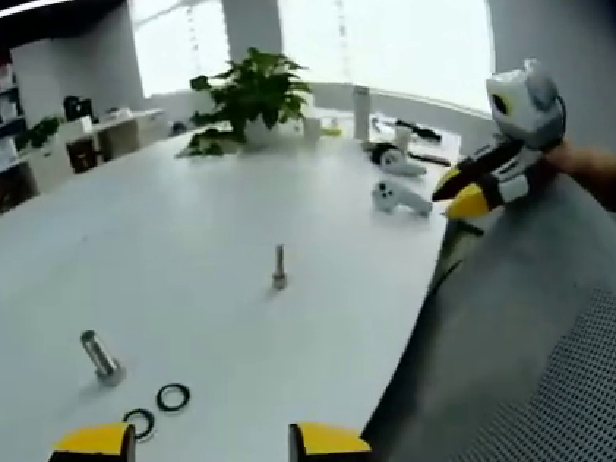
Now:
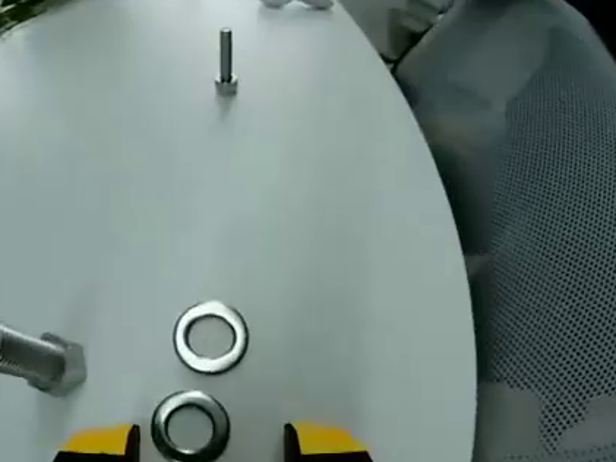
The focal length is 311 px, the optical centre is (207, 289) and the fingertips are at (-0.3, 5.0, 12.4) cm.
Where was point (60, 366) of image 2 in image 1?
[110, 372]
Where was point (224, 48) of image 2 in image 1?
[278, 256]
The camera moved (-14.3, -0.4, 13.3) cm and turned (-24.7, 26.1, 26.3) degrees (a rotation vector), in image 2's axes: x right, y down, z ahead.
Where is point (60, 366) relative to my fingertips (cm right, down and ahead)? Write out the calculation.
In image 1: (110, 372)
Lens distortion: too large to triangulate
Estimated depth ≈ 13.1 cm
Right of the camera ≈ -6.9 cm
Down from the camera ≈ 3.6 cm
Offset = (right, down, depth) - fingertips = (-6.9, 3.6, 13.1) - (-0.3, 5.0, 12.4) = (-6.6, -1.4, 0.7) cm
Is that point where the fingertips would close? no
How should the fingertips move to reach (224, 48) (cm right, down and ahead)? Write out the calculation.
In image 1: (278, 256)
Lens distortion: large, but it mostly cancels out here
Without the rotation = (278, 256) rotated by (24.7, -26.1, -26.3) degrees = (74, 106)
Shift in x = 74 - 224 = -150 px
Pixels from centre = 74 - 207 = -133 px
Depth = (focal length · move right - pixels from centre · move ahead) / shift = (311 · (-14.3) - (-133) · 13.3) / (-150) = (-4447.3 - (-1768.9)) / (-150) = -2678.4 / (-150) = 17.9 cm
Right of the camera ≈ 1.2 cm
Down from the camera ≈ -17.8 cm
Offset = (right, down, depth) - fingertips = (1.2, -17.8, 17.9) - (-0.3, 5.0, 12.4) = (1.5, -22.8, 5.5) cm
Is that point where the fingertips would close? no
